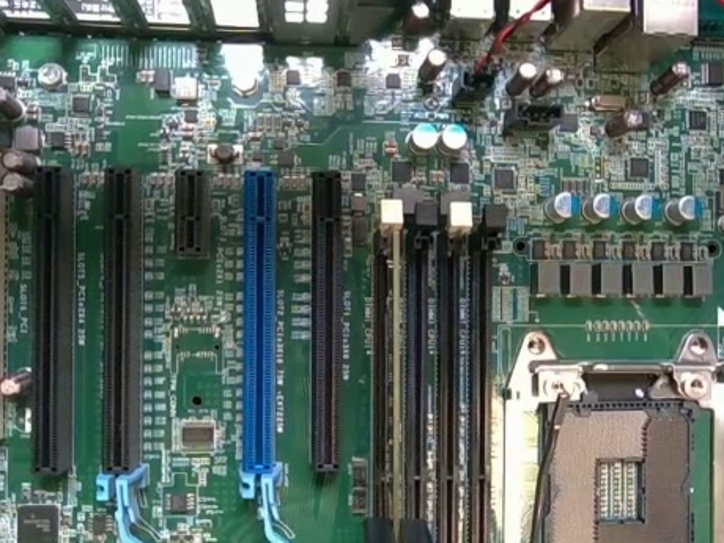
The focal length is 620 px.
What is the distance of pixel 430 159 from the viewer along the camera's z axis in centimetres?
20.3

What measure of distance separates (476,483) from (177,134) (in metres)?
0.14

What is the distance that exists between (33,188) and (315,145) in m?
0.09

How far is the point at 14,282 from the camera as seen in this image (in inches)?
7.31

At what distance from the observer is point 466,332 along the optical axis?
199mm

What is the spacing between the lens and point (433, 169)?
0.20 meters

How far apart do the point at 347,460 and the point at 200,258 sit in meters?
0.08

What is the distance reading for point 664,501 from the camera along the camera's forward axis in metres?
0.20

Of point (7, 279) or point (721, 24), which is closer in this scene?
point (7, 279)

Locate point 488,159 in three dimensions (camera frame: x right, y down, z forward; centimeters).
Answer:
(4.1, -3.6, 20.5)

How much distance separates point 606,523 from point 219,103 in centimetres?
18.4

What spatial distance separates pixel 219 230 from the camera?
0.638ft

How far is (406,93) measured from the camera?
8.02 inches

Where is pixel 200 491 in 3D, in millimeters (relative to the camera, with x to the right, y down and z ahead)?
(-50, 68, 188)

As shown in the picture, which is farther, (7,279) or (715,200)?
(715,200)

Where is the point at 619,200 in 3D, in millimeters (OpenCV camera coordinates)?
(85, -23, 208)

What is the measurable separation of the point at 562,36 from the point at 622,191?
5.3 centimetres

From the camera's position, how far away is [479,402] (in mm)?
197

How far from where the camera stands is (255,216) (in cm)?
18.8

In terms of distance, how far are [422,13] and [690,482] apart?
17.5 centimetres
